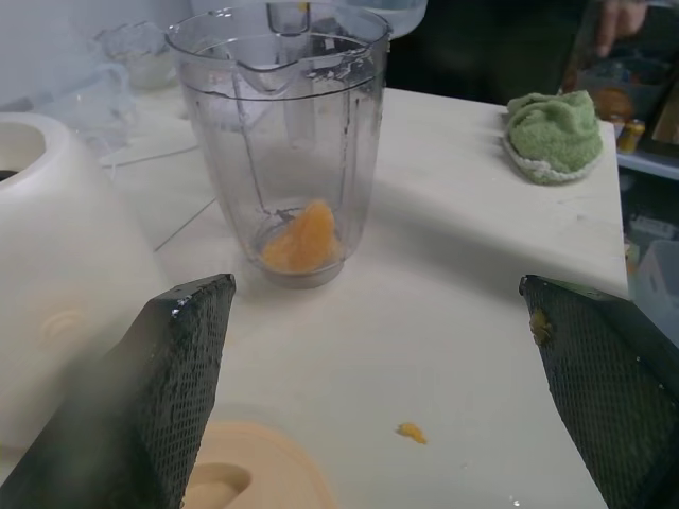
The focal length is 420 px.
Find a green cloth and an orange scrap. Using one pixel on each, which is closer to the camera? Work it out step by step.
Green cloth: pixel (553, 133), depth: about 44.1 cm
Orange scrap: pixel (410, 431), depth: about 24.1 cm
Compare the depths: 24.1 < 44.1
Closer: orange scrap
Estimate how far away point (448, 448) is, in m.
0.233
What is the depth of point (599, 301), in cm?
7.5
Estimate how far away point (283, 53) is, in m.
0.293
